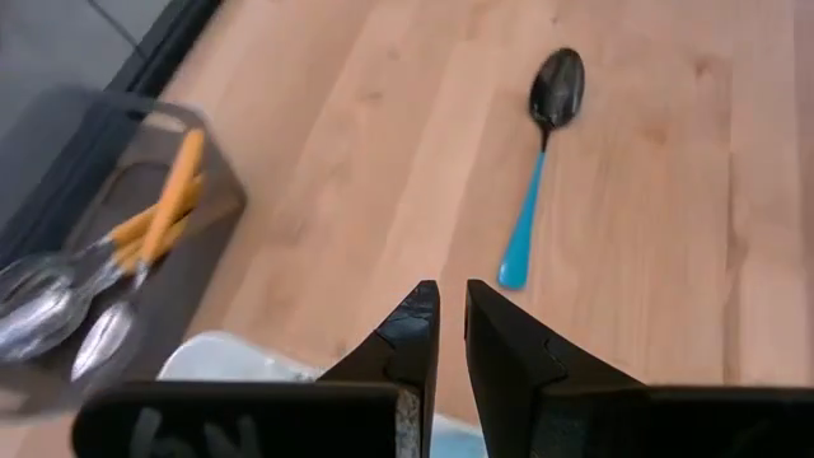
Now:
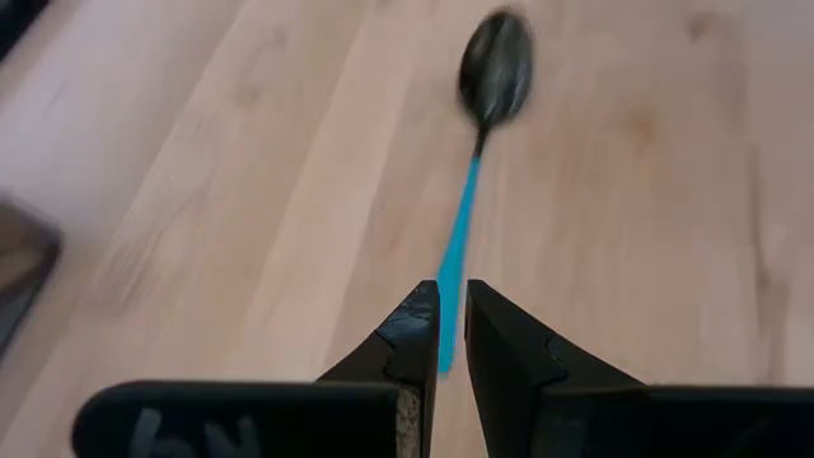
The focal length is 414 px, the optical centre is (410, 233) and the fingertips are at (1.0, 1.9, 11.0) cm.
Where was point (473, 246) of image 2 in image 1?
[538, 217]
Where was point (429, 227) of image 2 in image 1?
[507, 202]
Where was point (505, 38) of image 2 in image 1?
[567, 68]
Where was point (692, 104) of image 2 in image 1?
[693, 122]
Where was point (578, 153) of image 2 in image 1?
[612, 153]
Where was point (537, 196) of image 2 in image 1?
[583, 183]
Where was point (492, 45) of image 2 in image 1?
[557, 71]
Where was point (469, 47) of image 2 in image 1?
[541, 72]
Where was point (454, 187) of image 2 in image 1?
[525, 172]
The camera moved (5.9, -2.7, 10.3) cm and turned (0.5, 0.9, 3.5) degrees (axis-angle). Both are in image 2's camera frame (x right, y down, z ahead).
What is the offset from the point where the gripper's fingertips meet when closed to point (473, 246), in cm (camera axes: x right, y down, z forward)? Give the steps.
In image 1: (538, 217)
Lens distortion: small
Corrected for the turn = (538, 217) rotated by (-0.5, -0.9, -3.5) degrees = (530, 213)
Disparity in x = 530 - 473 = 57 px
Pixels from centre = 530 - 410 = 120 px
Depth = (focal length * move right - pixels from centre * move ahead) / disparity = (414 * 5.9 - 120 * 10.3) / 57 = (2442.6 - 1236) / 57 = 1206.6 / 57 = 21.2 cm
Right of the camera = (x - centre x) * depth / focal length = (473 - 410) * 21.2 / 414 = 3.2 cm
Down from the camera = (y - centre y) * depth / focal length = (246 - 233) * 21.2 / 414 = 0.7 cm
From the fingertips = (right, down, depth) - fingertips = (3.2, 0.7, 21.2) - (1.0, 1.9, 11.0) = (2.2, -1.2, 10.2) cm
Between the fingers? no
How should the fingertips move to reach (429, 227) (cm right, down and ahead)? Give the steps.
In image 1: (507, 202)
Lens distortion: small
Corrected for the turn = (507, 202) rotated by (-0.5, -0.9, -3.5) degrees = (498, 200)
Disparity in x = 498 - 429 = 69 px
Pixels from centre = 498 - 410 = 88 px
Depth = (focal length * move right - pixels from centre * move ahead) / disparity = (414 * 5.9 - 88 * 10.3) / 69 = (2442.6 - 906.4) / 69 = 1536.2 / 69 = 22.3 cm
Right of the camera = (x - centre x) * depth / focal length = (429 - 410) * 22.3 / 414 = 1.0 cm
Down from the camera = (y - centre y) * depth / focal length = (227 - 233) * 22.3 / 414 = -0.3 cm
From the fingertips = (right, down, depth) - fingertips = (1.0, -0.3, 22.3) - (1.0, 1.9, 11.0) = (0.0, -2.2, 11.3) cm
Between the fingers? no
